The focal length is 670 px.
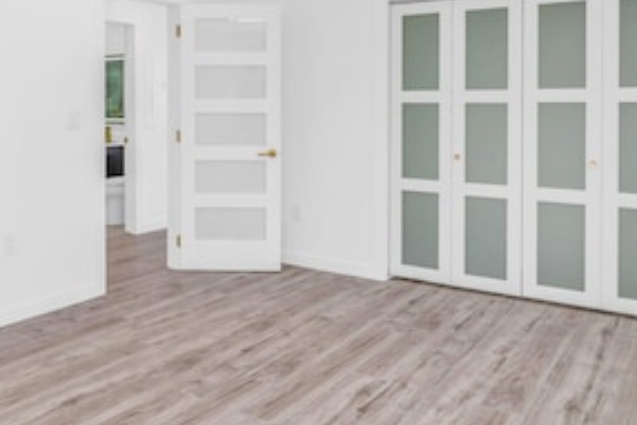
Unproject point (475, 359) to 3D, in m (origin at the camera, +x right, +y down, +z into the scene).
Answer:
(0.79, 0.73, 3.76)

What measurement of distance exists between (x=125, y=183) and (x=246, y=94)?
7.08ft

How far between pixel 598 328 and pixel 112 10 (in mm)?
4818

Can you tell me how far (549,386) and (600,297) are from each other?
140 cm

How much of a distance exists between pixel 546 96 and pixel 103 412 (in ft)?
10.9

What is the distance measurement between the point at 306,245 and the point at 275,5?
76.7 inches

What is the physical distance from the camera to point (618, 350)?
396 centimetres

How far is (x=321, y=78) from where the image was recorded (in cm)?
526

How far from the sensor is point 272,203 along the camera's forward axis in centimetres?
529

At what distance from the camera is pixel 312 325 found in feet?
13.7

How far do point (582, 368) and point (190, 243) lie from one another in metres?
2.86

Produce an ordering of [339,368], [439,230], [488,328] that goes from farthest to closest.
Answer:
[439,230] > [488,328] > [339,368]

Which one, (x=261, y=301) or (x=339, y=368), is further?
(x=261, y=301)

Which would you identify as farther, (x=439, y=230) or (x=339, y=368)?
(x=439, y=230)

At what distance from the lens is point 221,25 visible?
16.7ft

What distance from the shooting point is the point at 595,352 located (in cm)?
391

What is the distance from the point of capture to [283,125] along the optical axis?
18.1 feet

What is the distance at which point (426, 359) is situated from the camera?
147 inches

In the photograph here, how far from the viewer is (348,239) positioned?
536 cm

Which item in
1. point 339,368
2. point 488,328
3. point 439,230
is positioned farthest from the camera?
point 439,230

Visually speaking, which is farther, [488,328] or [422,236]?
[422,236]

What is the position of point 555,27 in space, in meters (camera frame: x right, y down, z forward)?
(1.54, -1.23, 4.47)

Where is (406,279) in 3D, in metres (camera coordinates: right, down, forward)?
(0.63, 0.47, 5.28)
